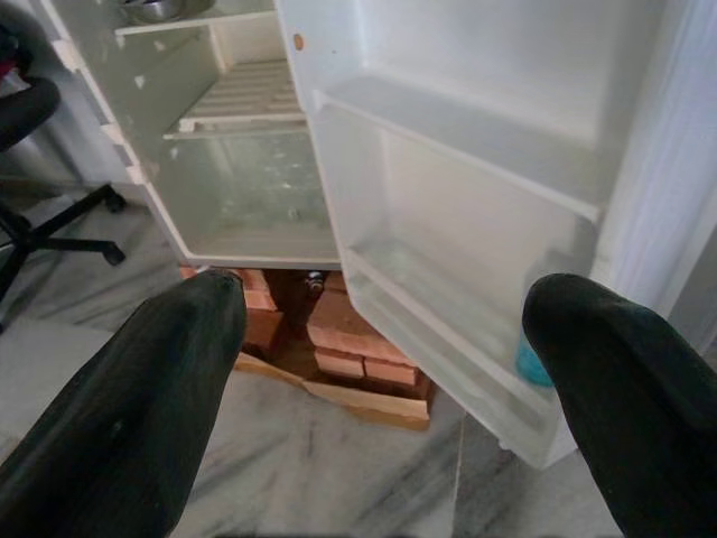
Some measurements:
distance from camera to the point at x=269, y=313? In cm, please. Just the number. 100.1
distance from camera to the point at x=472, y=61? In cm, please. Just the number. 36.8
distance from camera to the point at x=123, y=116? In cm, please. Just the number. 71.6
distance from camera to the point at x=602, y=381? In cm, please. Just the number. 7.5
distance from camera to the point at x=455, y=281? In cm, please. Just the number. 58.3
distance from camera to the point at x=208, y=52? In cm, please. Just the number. 91.3
